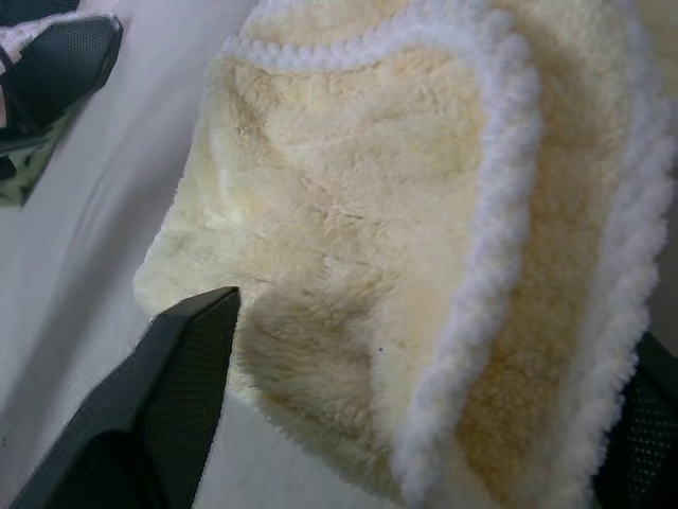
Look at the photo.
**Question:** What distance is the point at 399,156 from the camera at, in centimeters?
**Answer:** 8.3cm

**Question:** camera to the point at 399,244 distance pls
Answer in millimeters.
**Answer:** 82mm

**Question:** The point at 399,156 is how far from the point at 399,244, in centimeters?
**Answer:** 1.8cm

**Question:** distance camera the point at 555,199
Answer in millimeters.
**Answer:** 64mm

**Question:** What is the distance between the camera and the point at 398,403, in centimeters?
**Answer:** 6.8cm

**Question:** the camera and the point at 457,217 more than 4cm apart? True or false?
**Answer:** true

